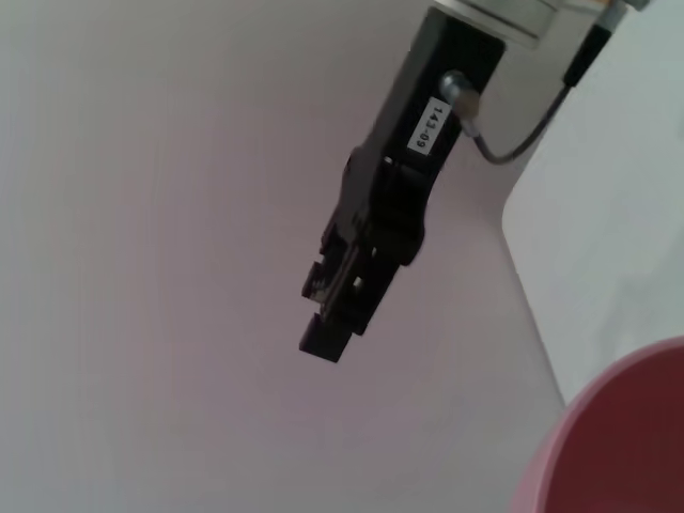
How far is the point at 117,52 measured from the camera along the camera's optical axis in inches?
27.12

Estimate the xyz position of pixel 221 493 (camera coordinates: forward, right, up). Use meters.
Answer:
(0.407, -0.070, -0.145)

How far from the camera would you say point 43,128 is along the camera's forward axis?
600mm

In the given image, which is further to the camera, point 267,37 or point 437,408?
point 267,37

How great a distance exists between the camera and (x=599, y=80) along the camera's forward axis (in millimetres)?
519

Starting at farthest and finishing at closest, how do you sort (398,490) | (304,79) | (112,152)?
(304,79)
(112,152)
(398,490)

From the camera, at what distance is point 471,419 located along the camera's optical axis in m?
0.494

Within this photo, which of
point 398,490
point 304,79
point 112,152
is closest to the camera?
point 398,490

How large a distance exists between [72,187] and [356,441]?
1.062 ft

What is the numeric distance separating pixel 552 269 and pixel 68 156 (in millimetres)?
432

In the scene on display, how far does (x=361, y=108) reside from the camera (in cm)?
74.3

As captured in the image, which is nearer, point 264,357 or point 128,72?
point 264,357

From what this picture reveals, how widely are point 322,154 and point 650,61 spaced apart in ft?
1.037

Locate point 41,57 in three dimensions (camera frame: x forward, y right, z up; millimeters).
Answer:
(659, -294, 203)

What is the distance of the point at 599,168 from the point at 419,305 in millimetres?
180

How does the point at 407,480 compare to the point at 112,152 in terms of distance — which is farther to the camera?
the point at 112,152

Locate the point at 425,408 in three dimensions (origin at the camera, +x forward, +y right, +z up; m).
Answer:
(0.489, 0.068, -0.112)

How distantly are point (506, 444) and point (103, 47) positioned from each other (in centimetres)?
55.4

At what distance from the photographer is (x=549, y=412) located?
0.520 meters

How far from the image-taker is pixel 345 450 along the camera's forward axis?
1.466 ft

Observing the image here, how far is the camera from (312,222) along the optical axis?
600 mm

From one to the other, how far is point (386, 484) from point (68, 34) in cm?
55.9

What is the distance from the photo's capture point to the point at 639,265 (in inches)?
17.47
